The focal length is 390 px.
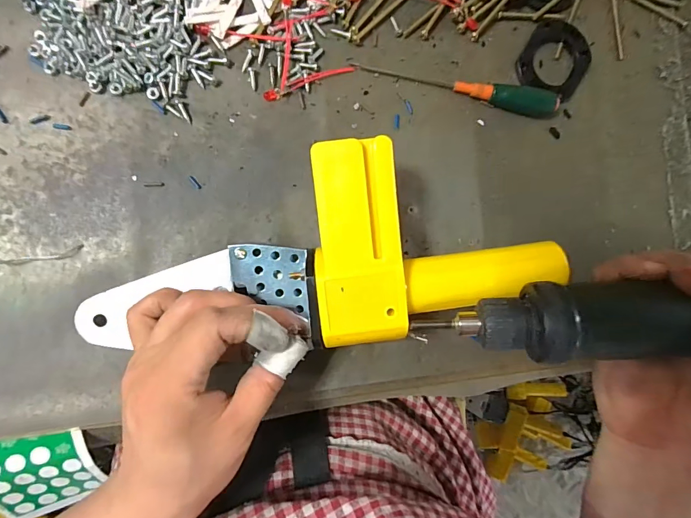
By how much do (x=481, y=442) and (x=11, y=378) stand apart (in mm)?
1097

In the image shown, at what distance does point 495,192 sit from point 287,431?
0.755 ft

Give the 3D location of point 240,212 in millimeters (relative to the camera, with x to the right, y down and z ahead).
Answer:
(-67, -30, 249)

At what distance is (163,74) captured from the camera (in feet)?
0.79

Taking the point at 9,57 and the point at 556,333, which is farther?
the point at 9,57

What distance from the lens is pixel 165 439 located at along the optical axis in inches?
6.62

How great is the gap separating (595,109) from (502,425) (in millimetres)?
931

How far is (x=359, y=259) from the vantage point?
0.672 ft

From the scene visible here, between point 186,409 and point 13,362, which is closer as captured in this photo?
point 186,409

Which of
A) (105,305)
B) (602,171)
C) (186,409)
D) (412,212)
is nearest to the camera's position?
(186,409)

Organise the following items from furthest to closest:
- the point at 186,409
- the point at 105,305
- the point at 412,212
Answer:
the point at 412,212 > the point at 105,305 > the point at 186,409

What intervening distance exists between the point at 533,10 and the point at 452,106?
100 mm

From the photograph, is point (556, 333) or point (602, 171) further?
point (602, 171)

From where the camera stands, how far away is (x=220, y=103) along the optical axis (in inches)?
9.83

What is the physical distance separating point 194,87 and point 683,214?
0.37 meters

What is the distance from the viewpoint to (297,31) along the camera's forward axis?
0.840 feet

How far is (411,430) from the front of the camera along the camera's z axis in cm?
33.2

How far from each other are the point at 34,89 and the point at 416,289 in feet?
0.84

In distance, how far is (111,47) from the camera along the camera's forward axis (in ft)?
0.76

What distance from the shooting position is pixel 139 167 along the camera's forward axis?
0.24m

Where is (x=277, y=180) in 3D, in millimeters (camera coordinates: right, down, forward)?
(-45, -52, 254)

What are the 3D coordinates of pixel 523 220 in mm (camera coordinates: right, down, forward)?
(130, -28, 282)

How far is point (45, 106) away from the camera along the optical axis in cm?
23.2
